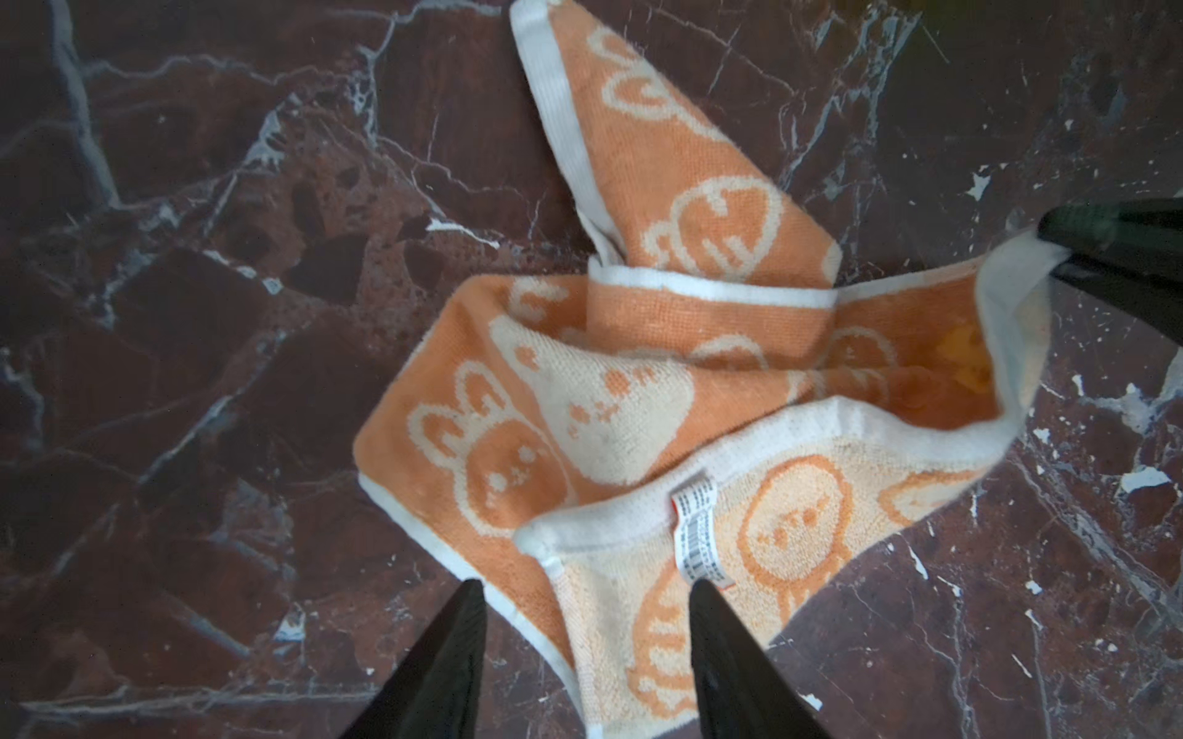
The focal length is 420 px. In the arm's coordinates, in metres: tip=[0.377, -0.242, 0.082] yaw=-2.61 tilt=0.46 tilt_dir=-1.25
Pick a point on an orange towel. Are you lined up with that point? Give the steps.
Orange towel: pixel (639, 397)
Going straight down, the gripper lands at: (572, 538)
Gap right in the image ≈ 0.018 m
Gap up in the image ≈ 0.043 m
Image right, in the arm's axes = (cos(yaw), sin(yaw)) = (cos(-2.61), sin(-2.61)) = (-0.862, -0.507)
Image up, in the arm's axes = (-sin(yaw), cos(yaw)) = (0.507, -0.862)
Move = gap right × image right + gap up × image up = 0.018 × (-0.862, -0.507) + 0.043 × (0.507, -0.862) = (0.006, -0.046) m
Target = tip + move = (0.377, -0.242) + (0.006, -0.046) = (0.383, -0.288) m
Distance to move = √(0.006² + (-0.046)²) = 0.046 m
Lined up (within 0.02 m)? 0.046 ≥ 0.02, so no
